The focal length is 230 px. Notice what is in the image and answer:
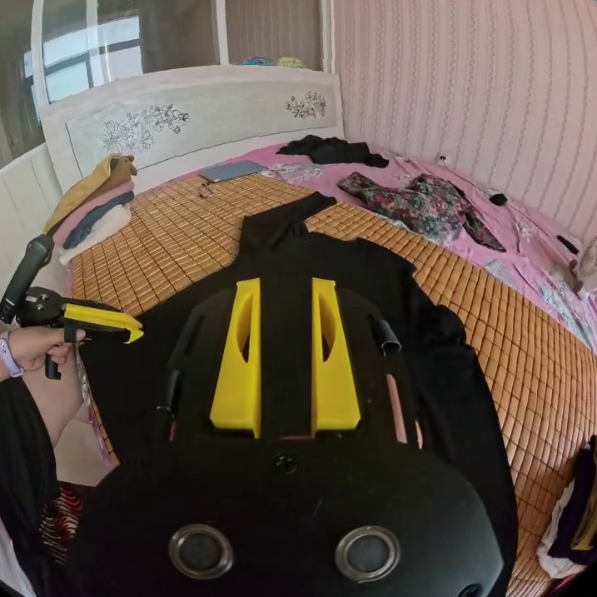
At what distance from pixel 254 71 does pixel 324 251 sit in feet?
3.558

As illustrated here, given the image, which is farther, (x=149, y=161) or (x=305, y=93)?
(x=305, y=93)

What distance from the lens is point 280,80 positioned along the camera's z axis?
35.48 inches

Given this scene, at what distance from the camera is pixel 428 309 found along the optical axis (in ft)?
1.225

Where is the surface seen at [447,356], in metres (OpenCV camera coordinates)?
(0.226, 0.091, 0.310)

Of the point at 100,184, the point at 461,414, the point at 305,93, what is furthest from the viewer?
the point at 305,93

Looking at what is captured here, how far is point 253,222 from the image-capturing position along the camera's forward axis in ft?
1.823

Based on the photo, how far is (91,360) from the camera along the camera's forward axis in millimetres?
284

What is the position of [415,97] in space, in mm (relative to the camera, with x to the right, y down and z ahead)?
(720, -1170, 962)

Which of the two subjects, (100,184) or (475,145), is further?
(475,145)

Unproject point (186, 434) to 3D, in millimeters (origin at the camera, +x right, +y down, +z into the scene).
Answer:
(-30, 38, 54)

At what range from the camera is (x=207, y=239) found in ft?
1.714

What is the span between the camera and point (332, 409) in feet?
0.207

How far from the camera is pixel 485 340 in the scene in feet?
1.117

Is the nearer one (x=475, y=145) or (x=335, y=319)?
(x=335, y=319)

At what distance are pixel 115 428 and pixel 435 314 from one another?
0.502 meters

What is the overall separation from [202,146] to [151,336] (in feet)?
3.009

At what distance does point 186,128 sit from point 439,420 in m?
1.201

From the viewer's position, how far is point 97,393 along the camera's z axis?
25.4 cm

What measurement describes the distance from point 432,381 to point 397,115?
155.0 cm

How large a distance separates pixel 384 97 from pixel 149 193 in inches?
57.25

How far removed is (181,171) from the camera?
0.840m

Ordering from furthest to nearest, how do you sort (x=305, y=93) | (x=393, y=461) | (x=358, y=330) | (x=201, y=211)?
1. (x=305, y=93)
2. (x=201, y=211)
3. (x=358, y=330)
4. (x=393, y=461)
